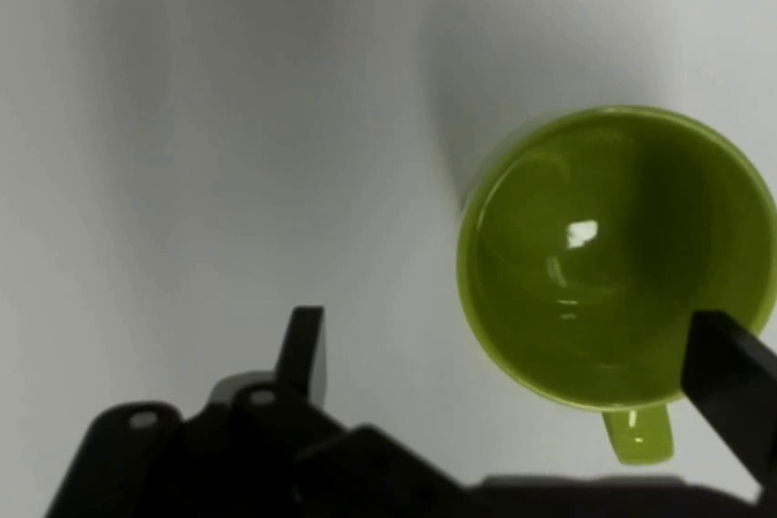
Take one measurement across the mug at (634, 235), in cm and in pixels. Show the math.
Real size ≈ 8.6 cm
Opposite edges: (525, 386), (711, 130)
Apparent size = √((711 - 525)² + (386 - 130)²) = 316 px
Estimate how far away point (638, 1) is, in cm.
25.1
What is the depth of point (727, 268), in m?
0.20
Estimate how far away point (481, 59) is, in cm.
26.3
